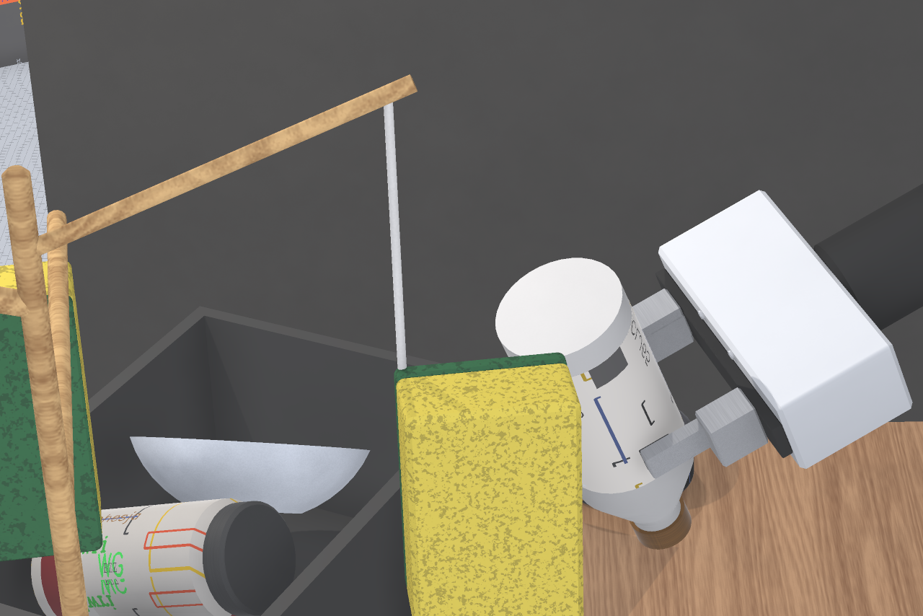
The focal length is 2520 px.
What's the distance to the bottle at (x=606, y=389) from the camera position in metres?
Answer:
1.19
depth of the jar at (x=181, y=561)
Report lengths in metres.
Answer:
1.27
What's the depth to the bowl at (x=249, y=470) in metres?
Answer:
1.33
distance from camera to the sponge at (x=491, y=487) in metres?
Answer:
0.79
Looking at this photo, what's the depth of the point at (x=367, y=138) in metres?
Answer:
1.78
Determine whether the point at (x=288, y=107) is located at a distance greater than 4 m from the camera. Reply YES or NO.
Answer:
NO.
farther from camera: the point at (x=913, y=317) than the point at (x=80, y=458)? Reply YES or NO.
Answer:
YES.
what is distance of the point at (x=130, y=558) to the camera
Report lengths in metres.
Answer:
1.29
